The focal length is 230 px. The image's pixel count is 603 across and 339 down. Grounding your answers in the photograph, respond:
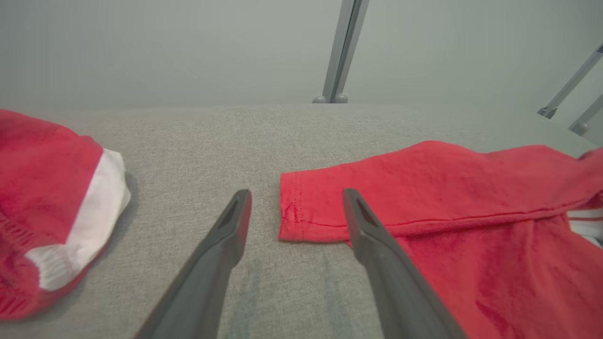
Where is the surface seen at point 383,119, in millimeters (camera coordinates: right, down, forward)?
(113, -85, 330)

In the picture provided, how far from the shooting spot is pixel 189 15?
44.2 centimetres

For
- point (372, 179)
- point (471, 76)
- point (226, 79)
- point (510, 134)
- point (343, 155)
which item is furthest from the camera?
point (471, 76)

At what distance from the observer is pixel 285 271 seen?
0.487 ft

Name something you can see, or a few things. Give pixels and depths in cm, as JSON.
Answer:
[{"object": "bare grey metal post", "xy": [342, 52], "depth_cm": 58.7}]

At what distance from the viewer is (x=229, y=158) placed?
22.1 centimetres

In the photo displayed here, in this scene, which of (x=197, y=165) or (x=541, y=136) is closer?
(x=197, y=165)

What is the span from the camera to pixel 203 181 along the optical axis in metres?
0.195

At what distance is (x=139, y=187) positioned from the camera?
0.596 ft

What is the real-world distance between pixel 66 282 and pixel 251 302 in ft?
0.324

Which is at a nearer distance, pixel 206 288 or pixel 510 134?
pixel 206 288

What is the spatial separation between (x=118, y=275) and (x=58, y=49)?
556 millimetres

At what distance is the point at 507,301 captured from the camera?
140 mm

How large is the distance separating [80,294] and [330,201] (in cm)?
16.4

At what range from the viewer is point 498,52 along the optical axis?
0.696 m

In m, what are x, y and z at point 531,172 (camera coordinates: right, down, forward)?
(0.178, -0.005, 0.175)

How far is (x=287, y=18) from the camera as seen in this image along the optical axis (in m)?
0.493

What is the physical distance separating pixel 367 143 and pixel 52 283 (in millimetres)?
272
